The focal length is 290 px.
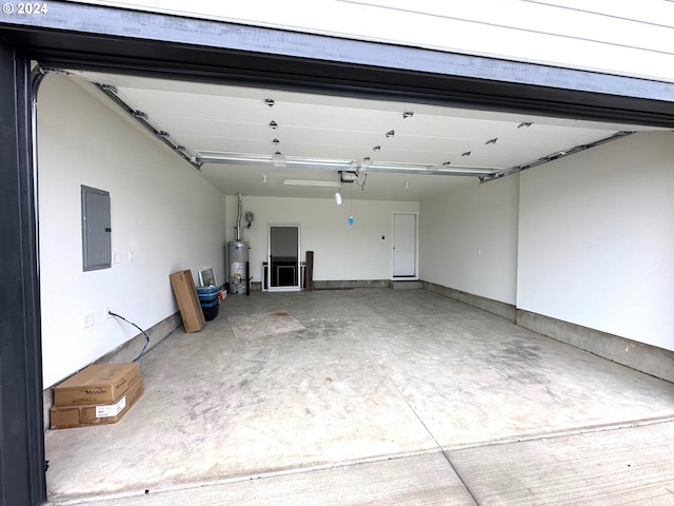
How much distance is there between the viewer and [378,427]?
2049 mm

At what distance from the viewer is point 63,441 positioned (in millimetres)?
1896

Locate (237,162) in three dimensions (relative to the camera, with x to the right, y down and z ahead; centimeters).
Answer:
(-146, -132, 422)

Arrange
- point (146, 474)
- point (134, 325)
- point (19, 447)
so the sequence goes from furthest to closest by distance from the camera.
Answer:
point (134, 325) > point (146, 474) > point (19, 447)

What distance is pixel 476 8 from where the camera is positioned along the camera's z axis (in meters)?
1.54

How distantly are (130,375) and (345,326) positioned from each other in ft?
9.50

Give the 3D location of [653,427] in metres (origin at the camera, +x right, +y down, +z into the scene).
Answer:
(2.30, 1.27, 2.09)

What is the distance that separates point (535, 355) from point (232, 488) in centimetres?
350

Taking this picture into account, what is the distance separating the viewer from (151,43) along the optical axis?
1.23 m

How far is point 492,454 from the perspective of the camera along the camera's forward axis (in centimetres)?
179

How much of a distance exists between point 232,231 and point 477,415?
22.8 ft

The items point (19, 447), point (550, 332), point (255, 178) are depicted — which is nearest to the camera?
point (19, 447)

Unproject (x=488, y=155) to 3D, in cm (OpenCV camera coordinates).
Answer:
(207, -133, 393)

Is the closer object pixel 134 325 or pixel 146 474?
pixel 146 474

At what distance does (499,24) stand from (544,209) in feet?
11.2

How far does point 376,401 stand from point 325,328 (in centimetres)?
210

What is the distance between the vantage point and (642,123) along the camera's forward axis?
200 cm

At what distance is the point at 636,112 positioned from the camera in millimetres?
1882

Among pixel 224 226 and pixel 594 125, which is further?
pixel 224 226

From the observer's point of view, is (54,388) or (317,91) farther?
(54,388)

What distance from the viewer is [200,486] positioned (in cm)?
153

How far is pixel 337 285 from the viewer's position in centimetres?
820

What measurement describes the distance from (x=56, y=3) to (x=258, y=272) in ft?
22.7
